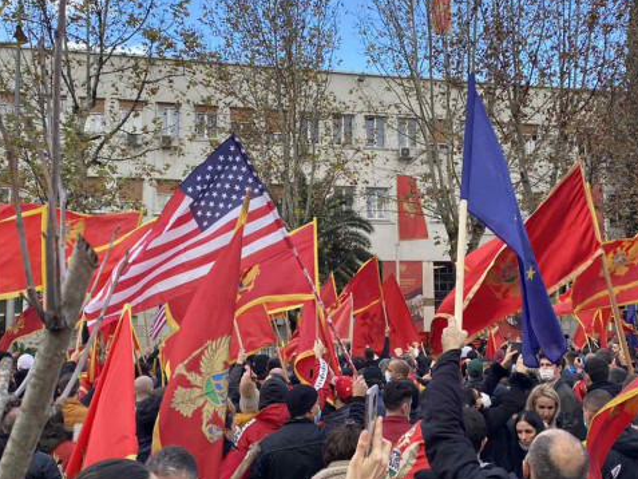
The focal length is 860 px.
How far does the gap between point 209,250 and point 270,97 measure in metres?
19.6

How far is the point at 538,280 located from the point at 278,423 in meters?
2.12

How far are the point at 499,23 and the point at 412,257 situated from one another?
74.3 feet

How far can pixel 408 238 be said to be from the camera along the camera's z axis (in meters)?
42.2

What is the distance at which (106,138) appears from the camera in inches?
771

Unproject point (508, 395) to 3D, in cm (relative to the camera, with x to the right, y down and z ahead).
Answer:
(141, 115, 627)

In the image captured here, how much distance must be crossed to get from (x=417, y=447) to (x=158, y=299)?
9.37ft

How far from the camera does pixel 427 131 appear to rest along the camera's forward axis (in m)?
26.4

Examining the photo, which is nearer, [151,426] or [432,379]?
[432,379]

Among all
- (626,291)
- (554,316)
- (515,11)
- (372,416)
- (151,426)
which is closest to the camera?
(372,416)

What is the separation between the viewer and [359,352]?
14.2 meters

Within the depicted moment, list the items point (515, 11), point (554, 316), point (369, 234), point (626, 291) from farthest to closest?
point (369, 234)
point (515, 11)
point (626, 291)
point (554, 316)

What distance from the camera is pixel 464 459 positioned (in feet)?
10.6

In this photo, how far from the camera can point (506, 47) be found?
69.0 feet

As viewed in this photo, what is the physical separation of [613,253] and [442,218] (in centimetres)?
1352

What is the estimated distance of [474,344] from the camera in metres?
21.7

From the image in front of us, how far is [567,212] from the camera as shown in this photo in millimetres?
6705

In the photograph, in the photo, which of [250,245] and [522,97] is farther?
[522,97]

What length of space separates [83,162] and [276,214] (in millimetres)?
13967

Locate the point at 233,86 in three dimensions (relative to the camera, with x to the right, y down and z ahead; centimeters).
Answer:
(-246, -441, 2503)

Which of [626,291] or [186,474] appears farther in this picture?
[626,291]

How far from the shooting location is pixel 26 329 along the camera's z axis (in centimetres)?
1067

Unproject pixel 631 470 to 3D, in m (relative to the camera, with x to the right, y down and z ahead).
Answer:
(1.79, 1.32, 4.81)
